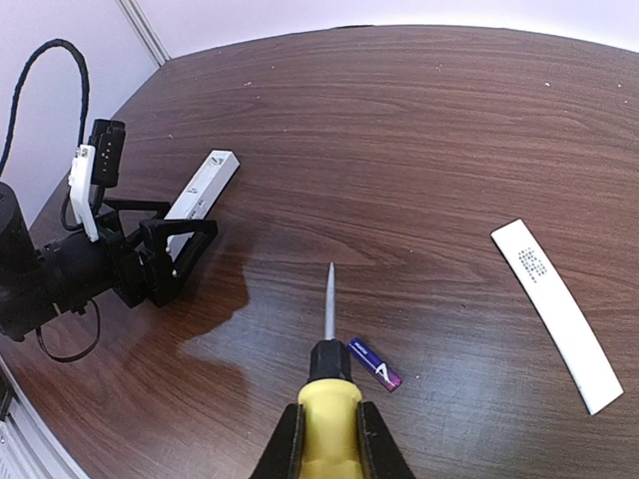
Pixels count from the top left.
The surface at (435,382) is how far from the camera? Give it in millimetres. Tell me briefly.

The z-distance from the camera to the surface at (435,382) is 193 mm.

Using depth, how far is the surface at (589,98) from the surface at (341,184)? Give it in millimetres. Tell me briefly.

The real-world distance between the surface at (589,98) and the surface at (341,184) is approximately 315 mm.

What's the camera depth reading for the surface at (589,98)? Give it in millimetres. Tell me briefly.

The distance from the camera to the surface at (589,98) is 287 mm.

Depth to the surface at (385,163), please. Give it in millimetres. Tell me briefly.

In camera coordinates, the surface at (385,163) has a depth of 304 mm.

